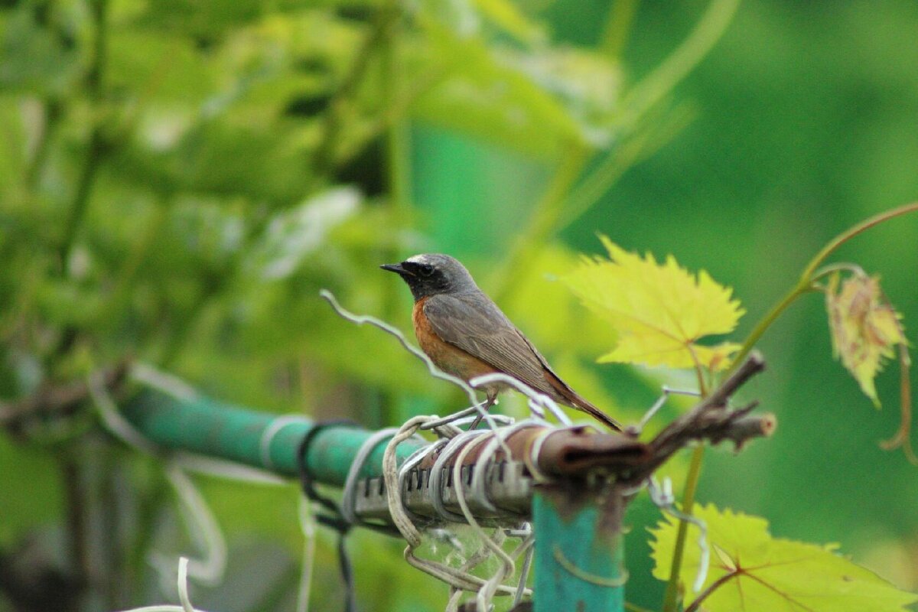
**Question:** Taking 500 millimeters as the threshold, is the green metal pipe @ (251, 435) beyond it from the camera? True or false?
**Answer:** True.

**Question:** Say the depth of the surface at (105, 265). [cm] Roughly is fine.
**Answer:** I'd estimate 102 centimeters.

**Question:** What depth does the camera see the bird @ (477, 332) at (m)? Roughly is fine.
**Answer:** Roughly 0.84 meters.

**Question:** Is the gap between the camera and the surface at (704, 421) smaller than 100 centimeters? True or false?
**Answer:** True.

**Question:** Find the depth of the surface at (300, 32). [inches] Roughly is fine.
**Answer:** I'd say 40 inches.

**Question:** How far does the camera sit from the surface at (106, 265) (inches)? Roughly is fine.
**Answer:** Somewhere near 40 inches.

